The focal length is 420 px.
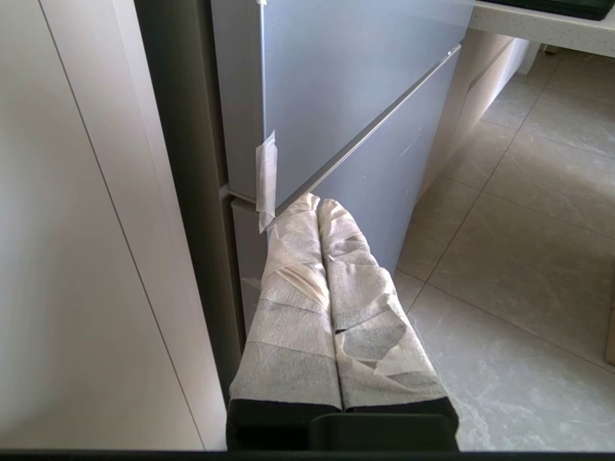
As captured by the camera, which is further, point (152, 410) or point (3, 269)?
point (152, 410)

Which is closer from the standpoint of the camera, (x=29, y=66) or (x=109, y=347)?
(x=29, y=66)

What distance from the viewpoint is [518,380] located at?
1.232 m

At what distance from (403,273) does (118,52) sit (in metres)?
1.283

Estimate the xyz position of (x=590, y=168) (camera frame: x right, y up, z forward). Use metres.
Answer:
(1.241, 0.272, 1.941)

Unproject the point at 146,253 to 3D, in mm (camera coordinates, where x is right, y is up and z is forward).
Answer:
(-166, -23, 419)

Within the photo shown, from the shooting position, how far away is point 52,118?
0.276m

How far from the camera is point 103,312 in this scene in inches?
15.79

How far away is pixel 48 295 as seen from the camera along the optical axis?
335mm

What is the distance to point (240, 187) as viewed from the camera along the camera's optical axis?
1.377ft

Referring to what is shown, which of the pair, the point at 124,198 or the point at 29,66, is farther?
the point at 124,198

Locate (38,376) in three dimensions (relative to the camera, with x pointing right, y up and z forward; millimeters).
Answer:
(-246, -134, 366)

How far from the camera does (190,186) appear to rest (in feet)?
1.480

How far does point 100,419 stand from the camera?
474 millimetres

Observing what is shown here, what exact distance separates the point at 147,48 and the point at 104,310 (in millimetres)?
249

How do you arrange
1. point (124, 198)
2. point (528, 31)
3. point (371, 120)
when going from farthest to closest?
point (528, 31) > point (371, 120) > point (124, 198)

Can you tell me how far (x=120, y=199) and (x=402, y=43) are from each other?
15.63 inches

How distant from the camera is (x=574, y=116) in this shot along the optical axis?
7.331 ft

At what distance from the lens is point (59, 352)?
37.3 cm

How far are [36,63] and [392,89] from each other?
0.449 m

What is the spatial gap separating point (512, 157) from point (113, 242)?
196.0 cm

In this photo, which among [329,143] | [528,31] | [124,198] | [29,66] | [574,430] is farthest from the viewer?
[574,430]

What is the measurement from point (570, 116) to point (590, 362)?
4.729 ft
